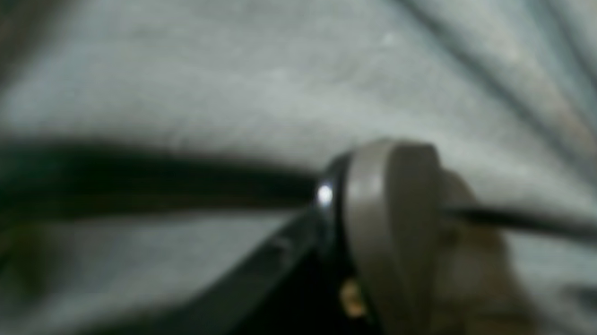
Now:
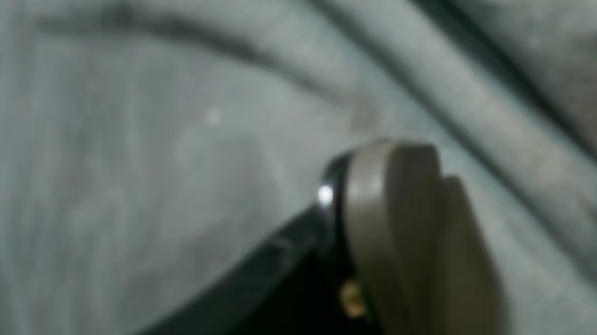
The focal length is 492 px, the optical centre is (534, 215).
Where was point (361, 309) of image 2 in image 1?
on the gripper
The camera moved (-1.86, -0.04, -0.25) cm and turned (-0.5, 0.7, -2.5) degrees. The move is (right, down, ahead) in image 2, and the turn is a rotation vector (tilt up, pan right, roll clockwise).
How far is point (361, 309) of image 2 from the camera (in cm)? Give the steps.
In image 1: it moves with the camera, so can't triangulate
Estimated depth ≈ 8.7 cm
